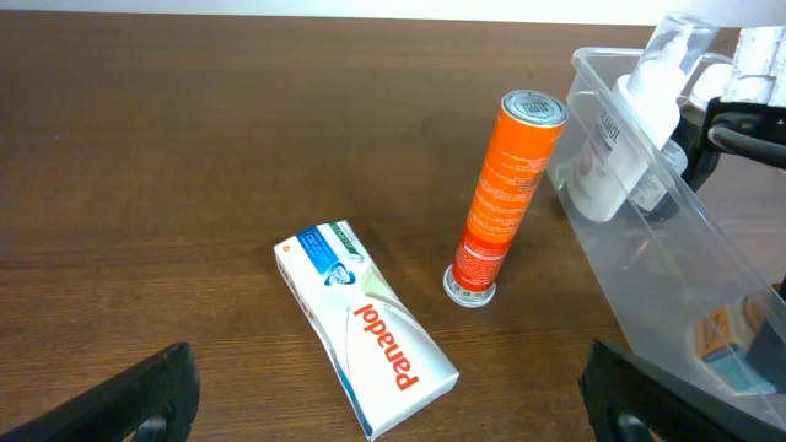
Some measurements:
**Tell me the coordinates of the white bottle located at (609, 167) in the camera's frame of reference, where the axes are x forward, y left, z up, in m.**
(0.276, -0.151, 0.038)

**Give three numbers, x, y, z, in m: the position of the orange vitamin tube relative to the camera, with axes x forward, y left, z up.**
(0.160, -0.056, 0.043)

